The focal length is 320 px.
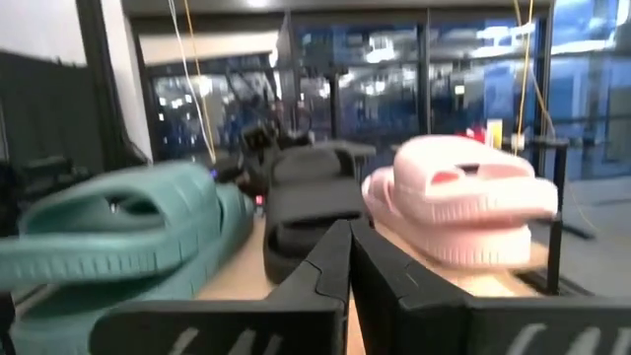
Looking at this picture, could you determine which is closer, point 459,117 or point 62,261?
point 62,261

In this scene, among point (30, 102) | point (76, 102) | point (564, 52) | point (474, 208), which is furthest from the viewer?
point (564, 52)

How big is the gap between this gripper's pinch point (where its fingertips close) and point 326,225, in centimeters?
15.0

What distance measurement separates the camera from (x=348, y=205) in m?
0.265

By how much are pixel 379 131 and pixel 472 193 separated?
4.066 metres

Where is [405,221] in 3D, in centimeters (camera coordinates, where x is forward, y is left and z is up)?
(30.3, -7.9, -4.0)

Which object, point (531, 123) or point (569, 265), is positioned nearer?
point (569, 265)

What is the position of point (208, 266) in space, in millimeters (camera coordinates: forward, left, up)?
(260, 92, -71)

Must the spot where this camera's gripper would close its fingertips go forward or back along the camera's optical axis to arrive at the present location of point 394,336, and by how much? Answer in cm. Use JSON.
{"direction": "back", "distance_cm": 4.8}

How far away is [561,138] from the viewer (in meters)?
2.870

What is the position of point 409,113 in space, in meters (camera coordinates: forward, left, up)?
(4.120, -1.126, 0.834)

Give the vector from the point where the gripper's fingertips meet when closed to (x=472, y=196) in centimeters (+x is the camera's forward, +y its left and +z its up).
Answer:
(9.5, -8.6, 0.7)

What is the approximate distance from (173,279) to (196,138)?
161.43 inches

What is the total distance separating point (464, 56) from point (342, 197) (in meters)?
4.363

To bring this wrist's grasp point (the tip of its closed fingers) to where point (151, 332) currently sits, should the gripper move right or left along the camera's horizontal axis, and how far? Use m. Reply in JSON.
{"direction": "left", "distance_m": 0.030}

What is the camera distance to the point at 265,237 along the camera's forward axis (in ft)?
0.892

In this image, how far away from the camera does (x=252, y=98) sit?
3903mm

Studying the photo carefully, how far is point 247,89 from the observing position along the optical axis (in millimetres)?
3882

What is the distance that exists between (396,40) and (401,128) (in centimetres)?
108.0

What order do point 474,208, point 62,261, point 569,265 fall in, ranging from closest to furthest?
point 62,261
point 474,208
point 569,265

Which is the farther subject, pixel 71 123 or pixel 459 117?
pixel 459 117

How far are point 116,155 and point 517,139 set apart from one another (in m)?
2.920

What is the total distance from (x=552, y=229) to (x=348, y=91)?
3.996 meters

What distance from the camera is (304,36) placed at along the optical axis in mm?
3923

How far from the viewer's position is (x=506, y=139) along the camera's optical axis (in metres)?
2.773

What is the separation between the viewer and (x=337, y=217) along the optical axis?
25.7cm

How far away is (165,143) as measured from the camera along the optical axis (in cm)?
400.3
